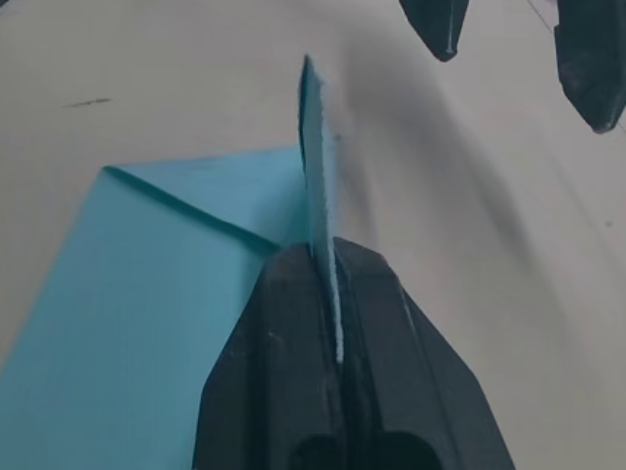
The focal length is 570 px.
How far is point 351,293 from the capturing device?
75 millimetres

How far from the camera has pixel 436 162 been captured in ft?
0.87

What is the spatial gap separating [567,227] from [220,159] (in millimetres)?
188

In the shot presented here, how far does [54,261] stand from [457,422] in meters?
0.10

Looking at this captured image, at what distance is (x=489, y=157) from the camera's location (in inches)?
11.71

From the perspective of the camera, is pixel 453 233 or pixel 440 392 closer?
pixel 440 392

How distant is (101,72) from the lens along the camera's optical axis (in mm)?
187

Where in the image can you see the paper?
(313,165)

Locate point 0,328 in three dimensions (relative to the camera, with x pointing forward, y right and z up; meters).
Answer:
(0.117, -0.066, -0.020)

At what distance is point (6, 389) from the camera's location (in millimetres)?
109

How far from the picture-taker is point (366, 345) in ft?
0.22

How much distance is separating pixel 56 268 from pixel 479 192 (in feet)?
0.64

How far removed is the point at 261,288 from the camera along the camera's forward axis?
0.252 feet

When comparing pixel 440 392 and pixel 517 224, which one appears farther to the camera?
pixel 517 224

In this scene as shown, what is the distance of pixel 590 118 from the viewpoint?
7.69 inches

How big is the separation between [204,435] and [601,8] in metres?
0.20

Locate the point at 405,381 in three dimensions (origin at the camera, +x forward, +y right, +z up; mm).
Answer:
(65, 10, -16)

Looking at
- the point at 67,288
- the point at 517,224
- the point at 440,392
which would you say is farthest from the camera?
the point at 517,224
